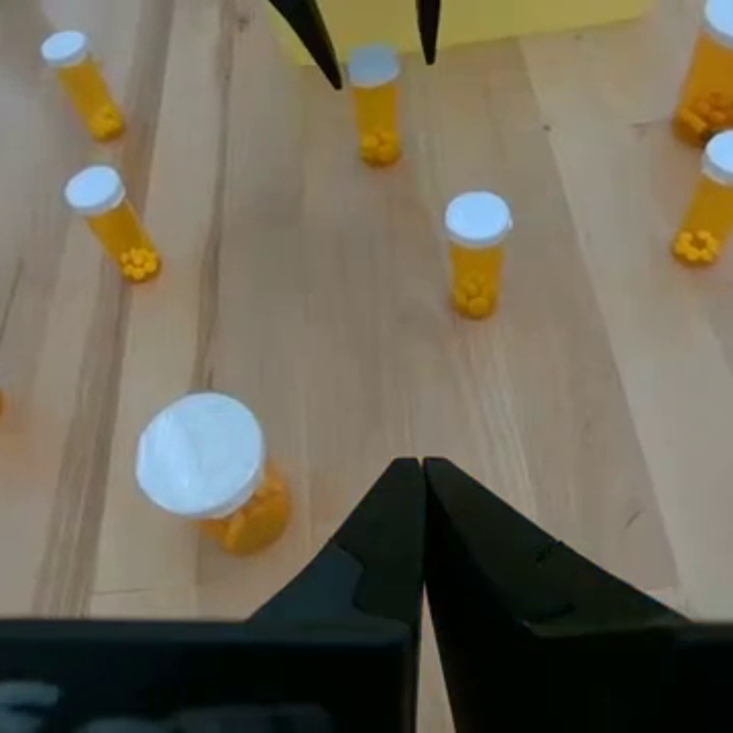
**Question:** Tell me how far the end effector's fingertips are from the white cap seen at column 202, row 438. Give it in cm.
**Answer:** 13.5 centimetres.

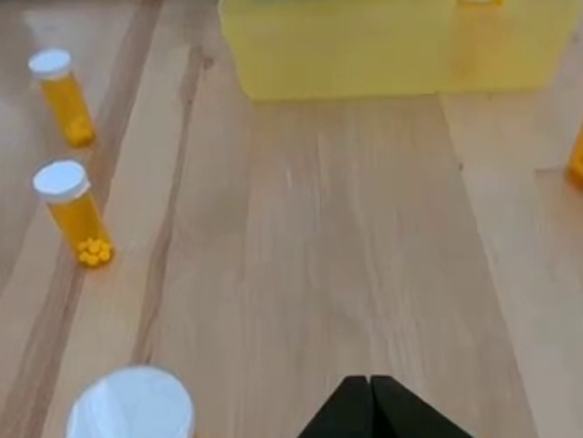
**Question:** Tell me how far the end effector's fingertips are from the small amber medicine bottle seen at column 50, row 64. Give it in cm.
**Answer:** 35.7 centimetres.

